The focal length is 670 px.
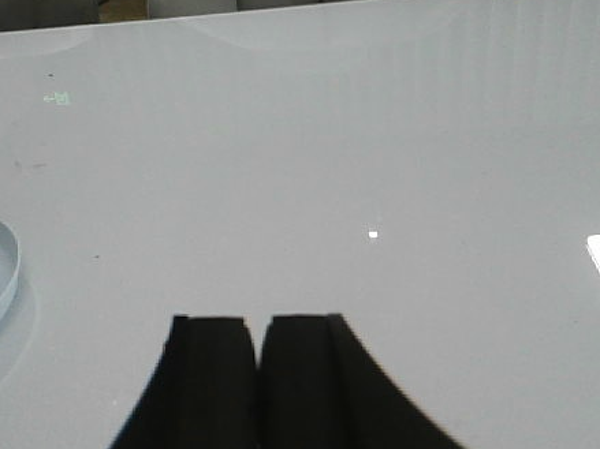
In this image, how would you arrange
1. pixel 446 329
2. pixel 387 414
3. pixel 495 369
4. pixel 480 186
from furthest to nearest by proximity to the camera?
1. pixel 480 186
2. pixel 446 329
3. pixel 495 369
4. pixel 387 414

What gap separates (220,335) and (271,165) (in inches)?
16.56

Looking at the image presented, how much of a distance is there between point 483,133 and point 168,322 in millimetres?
297

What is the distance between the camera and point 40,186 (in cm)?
52.1

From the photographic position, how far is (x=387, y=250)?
1.375 ft

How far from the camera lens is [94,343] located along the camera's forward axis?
1.209 ft

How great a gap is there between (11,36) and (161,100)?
0.361 meters

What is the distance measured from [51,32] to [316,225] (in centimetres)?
60.4

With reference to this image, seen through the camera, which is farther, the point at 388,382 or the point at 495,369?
the point at 495,369

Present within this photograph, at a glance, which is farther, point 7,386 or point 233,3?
point 233,3

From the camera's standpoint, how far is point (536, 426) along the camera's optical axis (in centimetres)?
30.9

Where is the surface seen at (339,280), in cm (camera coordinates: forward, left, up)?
(39.9, -2.3, -3.3)

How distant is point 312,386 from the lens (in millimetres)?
96

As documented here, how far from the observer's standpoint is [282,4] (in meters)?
0.994

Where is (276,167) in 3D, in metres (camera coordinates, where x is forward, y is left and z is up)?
(0.517, 0.018, 0.044)

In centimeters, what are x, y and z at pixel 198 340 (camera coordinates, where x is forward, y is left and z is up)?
(10.2, 1.5, -1.8)

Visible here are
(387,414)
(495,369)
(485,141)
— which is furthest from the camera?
(485,141)

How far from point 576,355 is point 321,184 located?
0.208m

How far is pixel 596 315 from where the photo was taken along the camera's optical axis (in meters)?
0.363

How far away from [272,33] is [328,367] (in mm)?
734

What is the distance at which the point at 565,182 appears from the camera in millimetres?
469

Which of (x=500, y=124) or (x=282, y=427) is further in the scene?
(x=500, y=124)

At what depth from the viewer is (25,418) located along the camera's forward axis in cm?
32.9
